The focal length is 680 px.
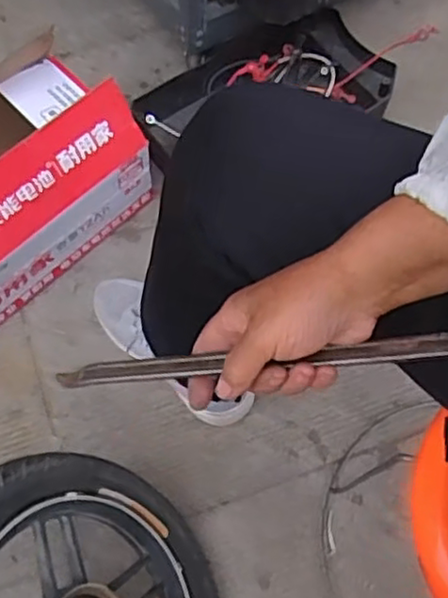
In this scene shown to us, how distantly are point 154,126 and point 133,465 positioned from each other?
482 millimetres

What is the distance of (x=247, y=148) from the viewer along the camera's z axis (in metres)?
0.487

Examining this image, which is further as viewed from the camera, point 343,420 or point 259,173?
point 343,420

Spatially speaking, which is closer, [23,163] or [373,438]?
[23,163]

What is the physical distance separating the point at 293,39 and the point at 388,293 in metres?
0.759

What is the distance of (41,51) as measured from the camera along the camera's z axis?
865 mm

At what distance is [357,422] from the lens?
0.870 meters

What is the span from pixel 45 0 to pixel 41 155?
0.476 meters

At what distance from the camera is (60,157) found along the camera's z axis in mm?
808

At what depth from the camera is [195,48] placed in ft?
3.319

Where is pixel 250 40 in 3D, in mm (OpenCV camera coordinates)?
(41, -400, 1047)

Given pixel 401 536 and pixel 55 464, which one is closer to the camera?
pixel 55 464

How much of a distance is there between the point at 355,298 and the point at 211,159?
0.154 metres

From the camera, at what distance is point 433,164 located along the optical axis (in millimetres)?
401

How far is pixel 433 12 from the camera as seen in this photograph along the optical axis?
1136 millimetres

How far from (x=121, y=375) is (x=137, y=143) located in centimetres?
46.1

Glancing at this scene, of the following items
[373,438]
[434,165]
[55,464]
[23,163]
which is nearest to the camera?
[434,165]

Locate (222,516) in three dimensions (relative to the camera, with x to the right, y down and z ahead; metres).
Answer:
(-0.002, 0.259, 0.820)

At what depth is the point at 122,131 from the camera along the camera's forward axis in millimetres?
844

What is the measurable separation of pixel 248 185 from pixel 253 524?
0.474m

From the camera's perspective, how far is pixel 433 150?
409mm

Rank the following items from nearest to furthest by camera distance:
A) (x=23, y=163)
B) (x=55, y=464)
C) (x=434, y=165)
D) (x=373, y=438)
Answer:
1. (x=434, y=165)
2. (x=55, y=464)
3. (x=23, y=163)
4. (x=373, y=438)

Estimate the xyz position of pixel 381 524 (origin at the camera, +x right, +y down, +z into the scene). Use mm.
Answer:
(189, 270, 831)
